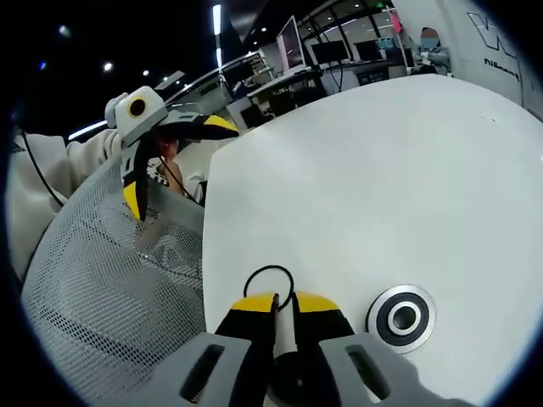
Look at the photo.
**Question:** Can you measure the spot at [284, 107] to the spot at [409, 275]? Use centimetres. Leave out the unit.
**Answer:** 364.5

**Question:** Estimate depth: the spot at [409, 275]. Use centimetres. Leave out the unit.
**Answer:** 9.3

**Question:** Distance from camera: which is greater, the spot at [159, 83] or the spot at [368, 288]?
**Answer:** spot at [159, 83]

